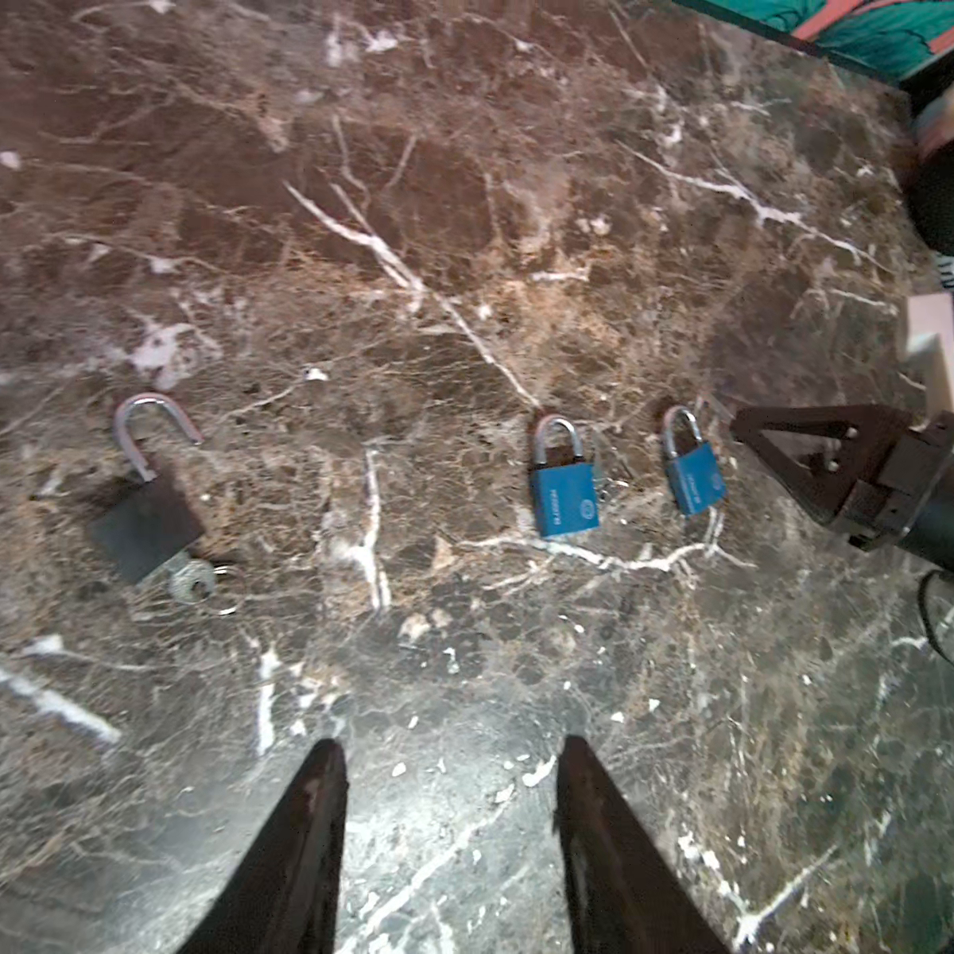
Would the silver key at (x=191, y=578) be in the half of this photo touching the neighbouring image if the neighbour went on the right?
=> No
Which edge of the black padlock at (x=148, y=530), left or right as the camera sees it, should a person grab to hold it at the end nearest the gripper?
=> Right
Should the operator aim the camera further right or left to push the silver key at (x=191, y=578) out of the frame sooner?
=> Right
